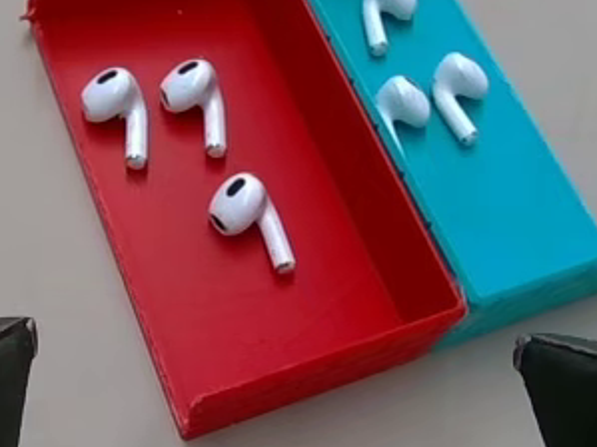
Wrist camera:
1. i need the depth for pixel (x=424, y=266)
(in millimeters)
Around 207mm.
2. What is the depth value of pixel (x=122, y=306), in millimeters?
I'd estimate 211mm.
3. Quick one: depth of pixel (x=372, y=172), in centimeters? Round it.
The camera is 22cm from pixel (x=372, y=172).
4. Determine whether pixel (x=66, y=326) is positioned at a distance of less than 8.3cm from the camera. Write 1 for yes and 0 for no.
0
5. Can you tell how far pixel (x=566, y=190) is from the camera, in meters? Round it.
Close to 0.26m.
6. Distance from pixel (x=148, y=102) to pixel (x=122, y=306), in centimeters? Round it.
Best guess: 7cm.
